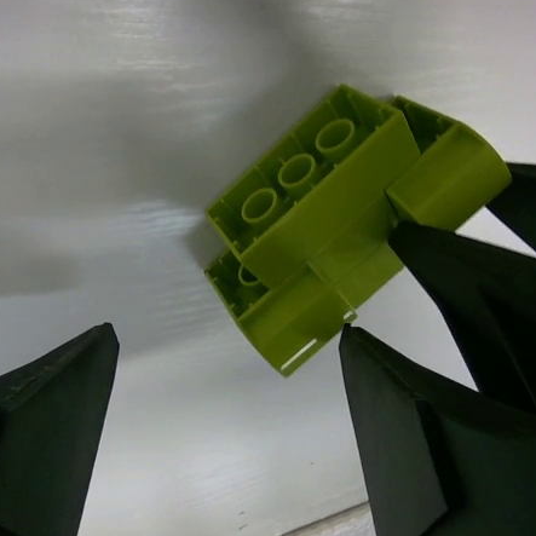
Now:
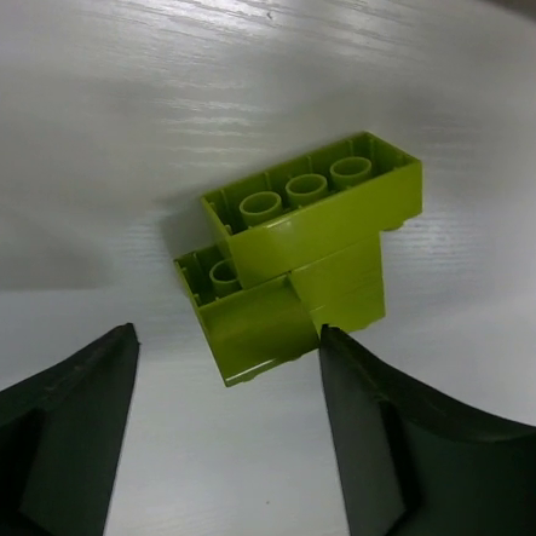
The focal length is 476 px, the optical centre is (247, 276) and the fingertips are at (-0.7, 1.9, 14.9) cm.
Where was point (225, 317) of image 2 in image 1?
[261, 320]
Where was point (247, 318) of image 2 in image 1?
[280, 314]
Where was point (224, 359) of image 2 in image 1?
[271, 356]
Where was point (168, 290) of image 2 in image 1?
[194, 284]
